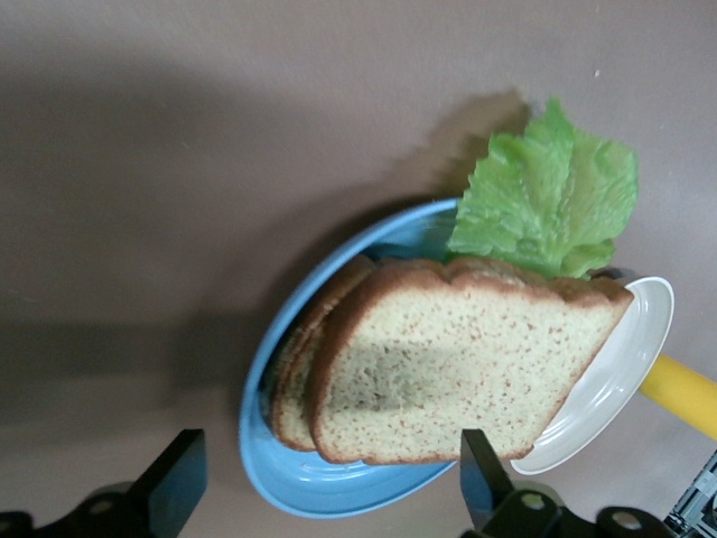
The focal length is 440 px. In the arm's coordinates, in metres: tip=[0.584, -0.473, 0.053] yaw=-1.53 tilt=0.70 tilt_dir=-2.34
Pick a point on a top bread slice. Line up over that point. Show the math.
Top bread slice: pixel (461, 363)
Going straight down, the gripper lands at: (312, 403)
Error right in the picture ≈ 0.065 m
Error up in the picture ≈ 0.002 m
Picture right, in the arm's axes = (cos(yaw), sin(yaw)) = (cos(-1.53), sin(-1.53)) = (0.041, -0.999)
Picture up, in the arm's axes = (-sin(yaw), cos(yaw)) = (0.999, 0.041)
Move = error right · picture right + error up · picture up = 0.065 · (0.041, -0.999) + 0.002 · (0.999, 0.041) = (0.005, -0.065) m
New position = tip + move = (0.584, -0.473) + (0.005, -0.065) = (0.589, -0.538) m
Length of the move = √(0.005² + (-0.065)²) = 0.065 m
Already lined up (within 0.02 m)? 0.065 ≥ 0.02, so no
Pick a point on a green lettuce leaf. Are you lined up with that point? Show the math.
Green lettuce leaf: pixel (550, 202)
Going straight down, the gripper lands at: (312, 403)
Error right in the picture ≈ 0.130 m
Error up in the picture ≈ 0.057 m
Picture right, in the arm's axes = (cos(yaw), sin(yaw)) = (cos(-1.53), sin(-1.53)) = (0.041, -0.999)
Picture up, in the arm's axes = (-sin(yaw), cos(yaw)) = (0.999, 0.041)
Move = error right · picture right + error up · picture up = 0.130 · (0.041, -0.999) + 0.057 · (0.999, 0.041) = (0.062, -0.128) m
New position = tip + move = (0.584, -0.473) + (0.062, -0.128) = (0.646, -0.601) m
Length of the move = √(0.062² + (-0.128)²) = 0.142 m
Lined up (within 0.02 m)? 0.142 ≥ 0.02, so no
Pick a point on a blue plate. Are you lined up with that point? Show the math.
Blue plate: pixel (288, 476)
Going straight down, the gripper lands at: (312, 403)
Error right in the picture ≈ -0.010 m
Error up in the picture ≈ -0.075 m
Picture right, in the arm's axes = (cos(yaw), sin(yaw)) = (cos(-1.53), sin(-1.53)) = (0.041, -0.999)
Picture up, in the arm's axes = (-sin(yaw), cos(yaw)) = (0.999, 0.041)
Move = error right · picture right + error up · picture up = -0.010 · (0.041, -0.999) + (-0.075) · (0.999, 0.041) = (-0.075, 0.007) m
New position = tip + move = (0.584, -0.473) + (-0.075, 0.007) = (0.509, -0.466) m
Length of the move = √((-0.075)² + 0.007²) = 0.075 m
Lined up (within 0.02 m)? 0.075 ≥ 0.02, so no
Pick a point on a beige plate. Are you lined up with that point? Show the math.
Beige plate: pixel (629, 359)
Going straight down, the gripper lands at: (312, 403)
Error right in the picture ≈ 0.334 m
Error up in the picture ≈ -0.161 m, after correcting for the viewing angle (in raw pixels, the point is above the landing spot)
Picture right, in the arm's axes = (cos(yaw), sin(yaw)) = (cos(-1.53), sin(-1.53)) = (0.041, -0.999)
Picture up, in the arm's axes = (-sin(yaw), cos(yaw)) = (0.999, 0.041)
Move = error right · picture right + error up · picture up = 0.334 · (0.041, -0.999) + (-0.161) · (0.999, 0.041) = (-0.147, -0.340) m
New position = tip + move = (0.584, -0.473) + (-0.147, -0.340) = (0.437, -0.813) m
Length of the move = √((-0.147)² + (-0.340)²) = 0.370 m
Lined up (within 0.02 m)? 0.370 ≥ 0.02, so no
